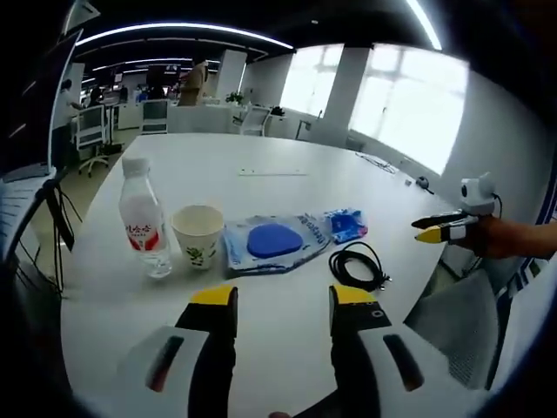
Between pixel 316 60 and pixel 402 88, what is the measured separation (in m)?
2.193

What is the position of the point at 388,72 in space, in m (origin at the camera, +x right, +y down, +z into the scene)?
(1.666, -2.154, 1.972)

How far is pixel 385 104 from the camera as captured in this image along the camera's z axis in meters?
2.198

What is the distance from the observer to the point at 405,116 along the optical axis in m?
2.007

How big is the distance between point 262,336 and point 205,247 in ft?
0.453

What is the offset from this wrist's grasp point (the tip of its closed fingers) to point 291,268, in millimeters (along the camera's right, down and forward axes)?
(16, 54, 181)

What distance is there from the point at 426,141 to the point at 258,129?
247.1cm

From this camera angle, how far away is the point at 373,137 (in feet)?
8.197

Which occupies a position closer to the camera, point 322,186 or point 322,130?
point 322,186

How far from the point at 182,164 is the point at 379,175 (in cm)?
115.7

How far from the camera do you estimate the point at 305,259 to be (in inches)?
12.93

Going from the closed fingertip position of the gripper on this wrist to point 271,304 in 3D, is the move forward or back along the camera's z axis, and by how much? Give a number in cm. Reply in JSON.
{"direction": "forward", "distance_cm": 11.3}

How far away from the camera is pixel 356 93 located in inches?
98.36

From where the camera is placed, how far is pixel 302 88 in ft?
11.705

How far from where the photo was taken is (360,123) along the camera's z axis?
2.628 m

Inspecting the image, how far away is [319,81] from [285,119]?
3.853 feet

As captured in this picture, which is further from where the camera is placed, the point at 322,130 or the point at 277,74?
the point at 277,74

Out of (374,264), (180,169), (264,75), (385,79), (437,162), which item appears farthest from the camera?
(264,75)

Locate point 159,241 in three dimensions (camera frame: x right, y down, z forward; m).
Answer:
(-0.151, 0.041, 0.185)

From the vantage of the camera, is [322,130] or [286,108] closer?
[322,130]

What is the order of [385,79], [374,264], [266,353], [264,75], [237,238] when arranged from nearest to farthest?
[266,353] < [237,238] < [374,264] < [385,79] < [264,75]

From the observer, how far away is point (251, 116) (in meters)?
2.416

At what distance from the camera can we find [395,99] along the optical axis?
2.048 meters

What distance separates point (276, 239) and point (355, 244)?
0.639 feet

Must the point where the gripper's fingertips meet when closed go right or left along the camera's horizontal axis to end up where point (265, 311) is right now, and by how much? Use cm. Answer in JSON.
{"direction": "left", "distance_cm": 2.4}

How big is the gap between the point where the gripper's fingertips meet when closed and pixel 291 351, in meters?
0.142

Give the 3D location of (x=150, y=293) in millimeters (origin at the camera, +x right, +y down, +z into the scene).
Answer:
(-188, 121, 187)
